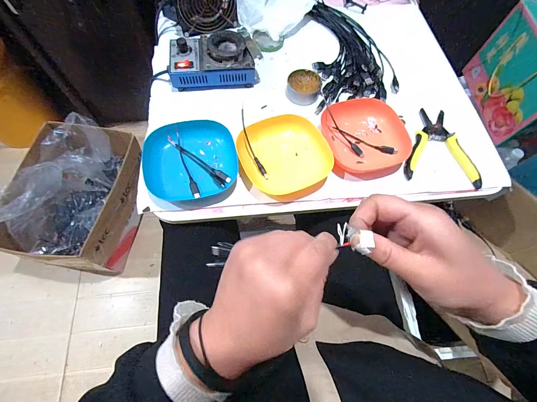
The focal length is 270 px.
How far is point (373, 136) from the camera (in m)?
0.46
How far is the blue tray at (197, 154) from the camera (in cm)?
43.4
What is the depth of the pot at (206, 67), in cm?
50.6
